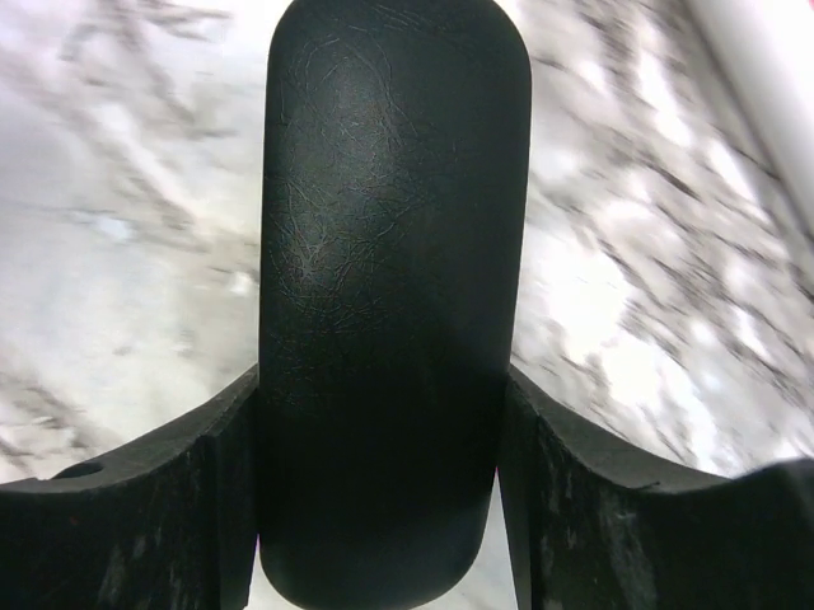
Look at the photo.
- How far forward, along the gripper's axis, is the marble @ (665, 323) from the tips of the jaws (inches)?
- The marble @ (665, 323) is 0.5 inches ahead.
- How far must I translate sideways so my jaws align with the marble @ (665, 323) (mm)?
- Looks like 84 millimetres right.
